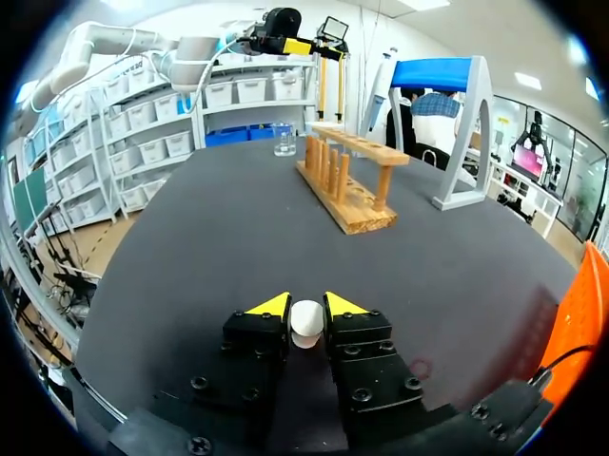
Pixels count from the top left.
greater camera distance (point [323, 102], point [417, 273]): Point [323, 102]
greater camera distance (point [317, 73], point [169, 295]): Point [317, 73]
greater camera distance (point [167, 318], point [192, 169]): Point [192, 169]
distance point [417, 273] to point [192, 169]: 51.7 cm
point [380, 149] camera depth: 19.7 cm
